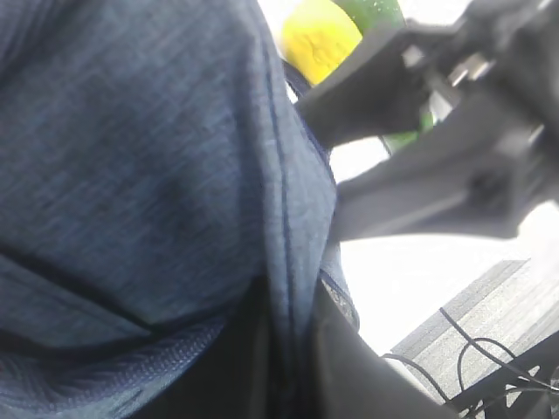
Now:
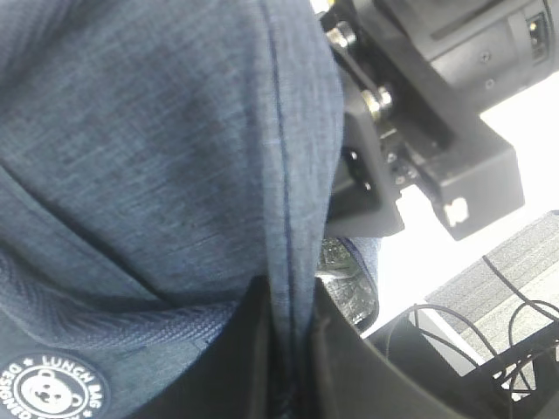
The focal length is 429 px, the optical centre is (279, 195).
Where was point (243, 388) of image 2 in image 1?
on the gripper
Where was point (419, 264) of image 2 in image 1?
[379, 324]
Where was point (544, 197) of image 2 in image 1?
[497, 250]
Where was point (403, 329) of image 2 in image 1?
hidden
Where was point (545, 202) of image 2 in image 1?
[498, 255]
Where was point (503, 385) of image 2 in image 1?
out of view
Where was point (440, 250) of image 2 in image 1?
[400, 308]
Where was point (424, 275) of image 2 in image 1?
[384, 334]
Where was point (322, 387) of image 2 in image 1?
on the gripper
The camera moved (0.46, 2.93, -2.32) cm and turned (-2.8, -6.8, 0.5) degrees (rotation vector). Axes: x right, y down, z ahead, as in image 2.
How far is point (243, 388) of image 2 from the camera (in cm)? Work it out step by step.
Same point in image 1: it moves with the camera, so can't triangulate
Depth: about 7.0 cm
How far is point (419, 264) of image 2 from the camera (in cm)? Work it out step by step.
Same point in image 1: (379, 324)
Lens distortion: small
With the camera's turn undone = (379, 324) rotated by (2.8, 6.8, -0.5) degrees = (434, 304)
Shift in y = 304 - 264 = 40 px
Pixels from centre = 304 - 195 = 109 px
Depth = (focal length * move down - pixels from centre * move ahead) / shift = (429 * 2.93 - 109 * (-2.32)) / 40 = (1256.97 - (-252.88)) / 40 = 1509.85 / 40 = 37.7 cm
